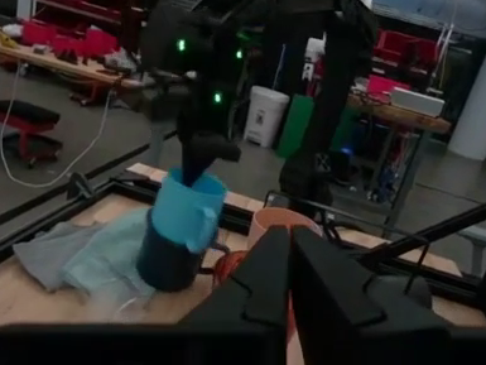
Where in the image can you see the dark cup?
(167, 265)
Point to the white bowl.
I'd need a view that shows the white bowl, and this one doesn't.
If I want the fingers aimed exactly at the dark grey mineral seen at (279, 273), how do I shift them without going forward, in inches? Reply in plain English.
I'd need a view that shows the dark grey mineral, and this one doesn't.
